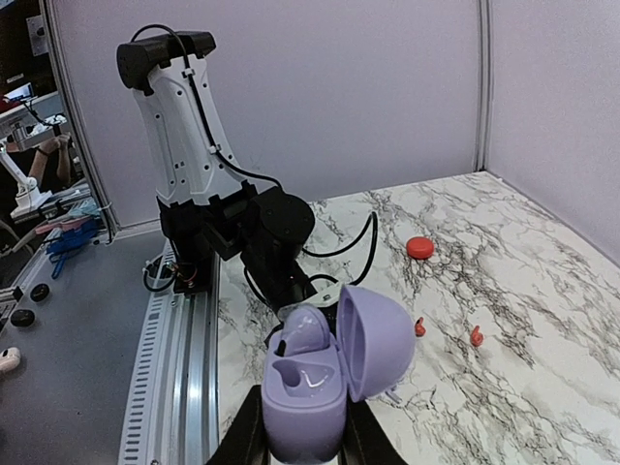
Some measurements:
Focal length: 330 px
> Measure the surface at [423, 355] to the seated earbud at pixel [305, 331], straight line. Answer in cm.
34.9 cm.
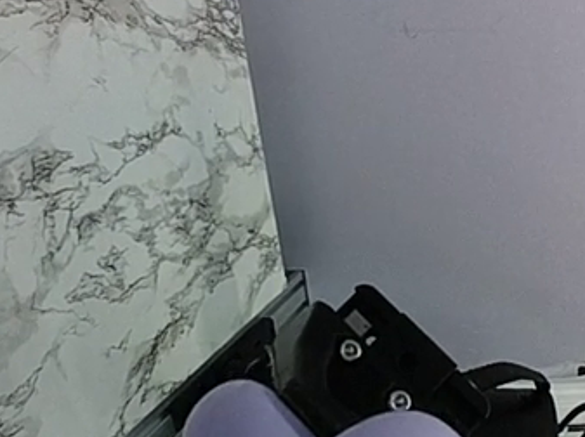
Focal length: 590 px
> Measure the surface at [568, 224] to the surface at [46, 13], straight line. Answer in cm.
56.0 cm.
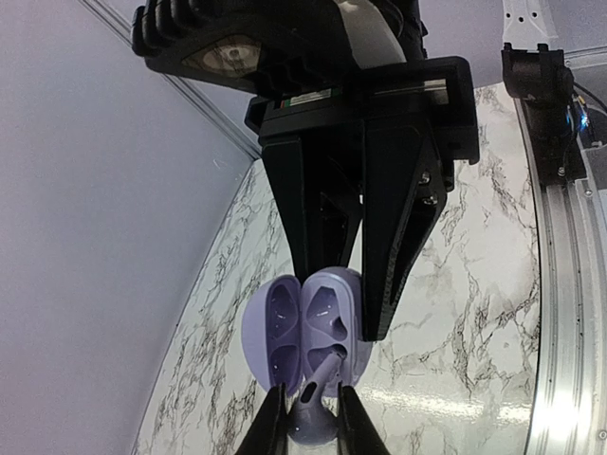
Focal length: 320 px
> Measure the surface at [191, 369] to the purple earbud at pixel [313, 417], straight line. Answer in cm.
59.0 cm.
